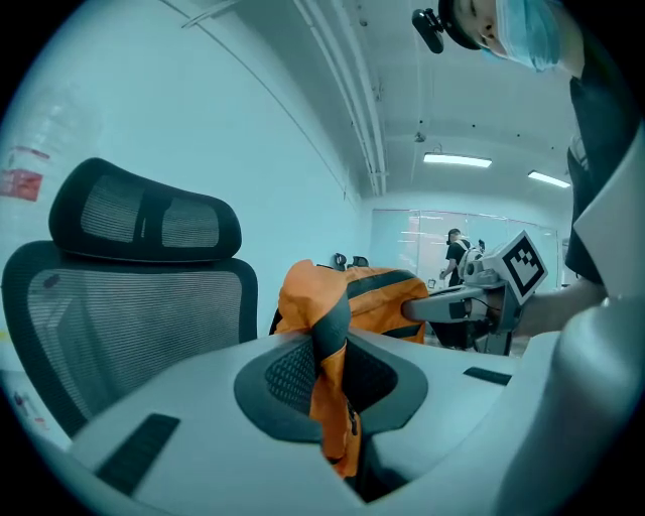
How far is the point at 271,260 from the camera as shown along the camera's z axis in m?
1.06

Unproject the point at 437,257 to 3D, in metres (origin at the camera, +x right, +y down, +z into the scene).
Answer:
(2.628, 0.092, 3.026)

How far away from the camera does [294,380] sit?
0.07 m

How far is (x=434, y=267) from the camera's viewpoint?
303.6 cm

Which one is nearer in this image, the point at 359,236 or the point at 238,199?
the point at 238,199

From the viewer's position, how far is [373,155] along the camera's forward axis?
2.24 metres

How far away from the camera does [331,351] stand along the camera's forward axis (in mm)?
84

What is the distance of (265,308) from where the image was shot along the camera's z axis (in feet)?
3.35

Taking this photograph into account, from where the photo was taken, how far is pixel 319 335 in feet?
0.28

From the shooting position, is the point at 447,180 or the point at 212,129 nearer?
the point at 212,129

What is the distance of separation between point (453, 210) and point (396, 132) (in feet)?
7.25

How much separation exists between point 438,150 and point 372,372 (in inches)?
142.21

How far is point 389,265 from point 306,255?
8.453ft

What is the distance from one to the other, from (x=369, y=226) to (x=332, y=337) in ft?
12.36

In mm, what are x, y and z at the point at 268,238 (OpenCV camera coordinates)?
(-380, -105, 1013)

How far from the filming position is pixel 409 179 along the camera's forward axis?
3282mm

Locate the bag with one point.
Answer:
(358, 301)

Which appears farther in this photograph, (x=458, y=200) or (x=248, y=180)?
(x=458, y=200)
